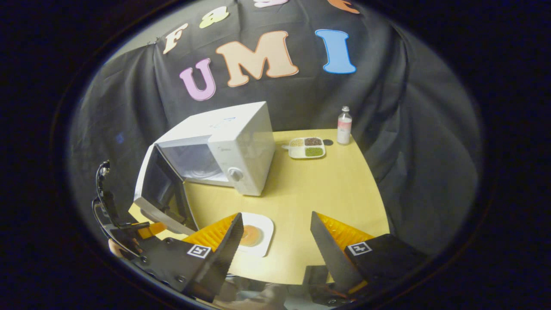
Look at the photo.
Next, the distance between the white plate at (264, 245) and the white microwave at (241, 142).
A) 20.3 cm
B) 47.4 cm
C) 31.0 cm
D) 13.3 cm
C) 31.0 cm
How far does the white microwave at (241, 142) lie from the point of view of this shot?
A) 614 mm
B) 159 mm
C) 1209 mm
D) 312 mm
D) 312 mm
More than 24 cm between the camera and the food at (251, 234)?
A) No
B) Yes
B) Yes
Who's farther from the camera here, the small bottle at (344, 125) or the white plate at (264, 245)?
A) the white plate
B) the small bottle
B) the small bottle
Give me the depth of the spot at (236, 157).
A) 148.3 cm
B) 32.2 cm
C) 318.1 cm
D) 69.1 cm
B) 32.2 cm
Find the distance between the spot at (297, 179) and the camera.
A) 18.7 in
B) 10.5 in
A) 18.7 in
